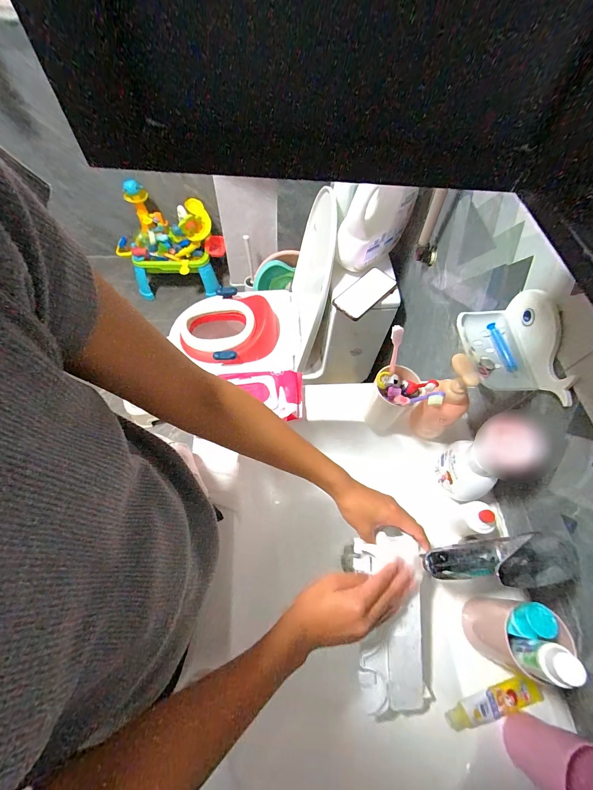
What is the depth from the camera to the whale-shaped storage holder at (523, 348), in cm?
40.6
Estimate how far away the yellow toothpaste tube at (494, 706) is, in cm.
39.0
